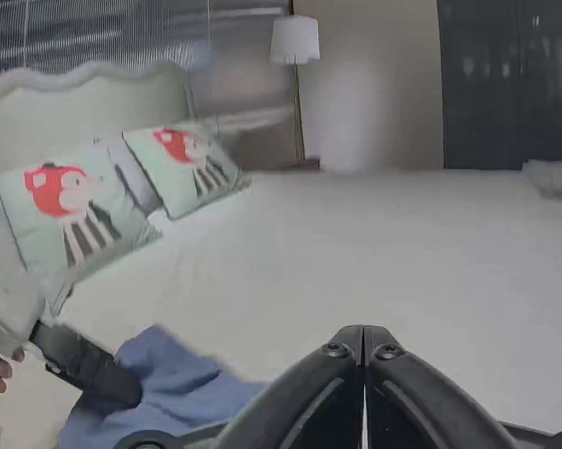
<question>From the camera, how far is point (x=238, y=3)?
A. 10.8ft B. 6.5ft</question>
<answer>B.</answer>
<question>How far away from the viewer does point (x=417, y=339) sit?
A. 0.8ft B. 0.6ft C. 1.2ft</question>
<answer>C.</answer>
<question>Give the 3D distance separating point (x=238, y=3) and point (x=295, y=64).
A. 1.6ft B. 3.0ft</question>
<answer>B.</answer>
